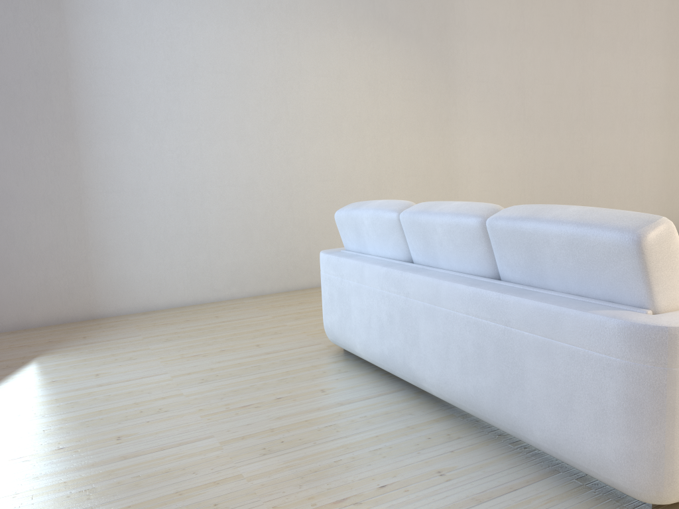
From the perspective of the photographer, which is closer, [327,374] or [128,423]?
[128,423]

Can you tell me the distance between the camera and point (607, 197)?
22.7 ft

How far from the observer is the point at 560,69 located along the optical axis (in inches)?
251

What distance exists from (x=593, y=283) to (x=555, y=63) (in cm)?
524

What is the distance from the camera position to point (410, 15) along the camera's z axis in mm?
5444

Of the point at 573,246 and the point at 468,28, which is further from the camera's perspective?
the point at 468,28

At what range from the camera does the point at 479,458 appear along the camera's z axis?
2.03 meters

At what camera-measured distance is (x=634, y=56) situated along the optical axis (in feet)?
22.6

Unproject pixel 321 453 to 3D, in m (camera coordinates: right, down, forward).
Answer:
(-0.07, 0.72, 2.12)

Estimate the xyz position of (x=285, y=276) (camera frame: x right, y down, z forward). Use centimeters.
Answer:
(-47, 19, 512)

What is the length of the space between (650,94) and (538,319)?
645cm

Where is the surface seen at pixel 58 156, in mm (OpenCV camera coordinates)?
(-2020, -702, 4219)

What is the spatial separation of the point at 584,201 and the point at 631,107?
1.32 meters

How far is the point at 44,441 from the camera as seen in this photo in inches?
92.0

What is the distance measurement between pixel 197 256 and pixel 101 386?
6.27 feet

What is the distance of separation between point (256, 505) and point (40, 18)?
3783mm

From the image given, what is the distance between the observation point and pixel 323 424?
93.3 inches

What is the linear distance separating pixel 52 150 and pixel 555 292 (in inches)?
145

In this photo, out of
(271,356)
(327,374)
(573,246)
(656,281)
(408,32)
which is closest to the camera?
(656,281)

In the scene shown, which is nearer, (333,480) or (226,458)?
(333,480)

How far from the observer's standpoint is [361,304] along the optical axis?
2.89 metres

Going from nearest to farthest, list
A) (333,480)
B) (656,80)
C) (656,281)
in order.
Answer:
1. (656,281)
2. (333,480)
3. (656,80)

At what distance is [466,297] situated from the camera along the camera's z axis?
2163 mm
